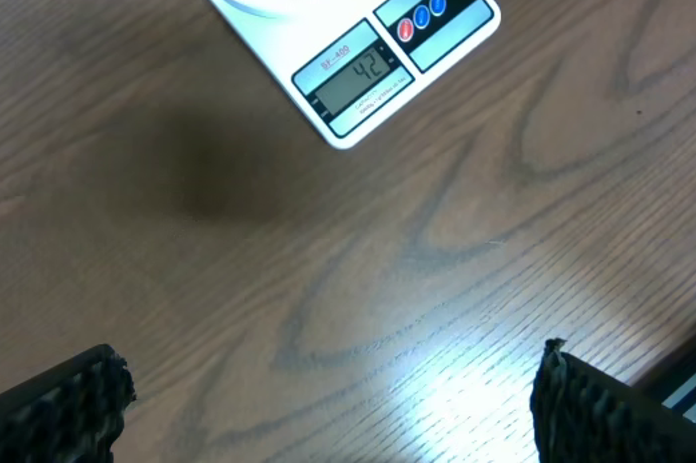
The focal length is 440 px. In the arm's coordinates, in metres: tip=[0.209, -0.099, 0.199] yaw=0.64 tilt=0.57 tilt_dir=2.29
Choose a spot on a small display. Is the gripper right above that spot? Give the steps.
Small display: at (366, 68)
Spot straight below the gripper: (345, 306)
Offset right in the picture ≈ 0.014 m
Offset up in the picture ≈ 0.163 m
Picture right, in the arm's axes = (cos(yaw), sin(yaw)) = (cos(0.64), sin(0.64)) = (0.802, 0.597)
Picture up, in the arm's axes = (-sin(yaw), cos(yaw)) = (-0.597, 0.802)
Move = offset right × picture right + offset up × picture up = 0.014 × (0.802, 0.597) + 0.163 × (-0.597, 0.802) = (-0.086, 0.139) m
Target = tip + move = (0.209, -0.099) + (-0.086, 0.139) = (0.123, 0.040) m
Distance to move = √((-0.086)² + 0.139²) = 0.163 m
Lined up (within 0.02 m)? 0.163 ≥ 0.02, so no
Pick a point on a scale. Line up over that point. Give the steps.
Scale: at (354, 42)
Spot straight below the gripper: (345, 306)
Offset right in the picture ≈ 0.005 m
Offset up in the picture ≈ 0.181 m
Picture right, in the arm's axes = (cos(yaw), sin(yaw)) = (cos(0.64), sin(0.64)) = (0.802, 0.597)
Picture up, in the arm's axes = (-sin(yaw), cos(yaw)) = (-0.597, 0.802)
Move = offset right × picture right + offset up × picture up = 0.005 × (0.802, 0.597) + 0.181 × (-0.597, 0.802) = (-0.104, 0.148) m
Target = tip + move = (0.209, -0.099) + (-0.104, 0.148) = (0.105, 0.049) m
Distance to move = √((-0.104)² + 0.148²) = 0.181 m
Lined up before the move (within 0.02 m)? 0.181 ≥ 0.02, so no
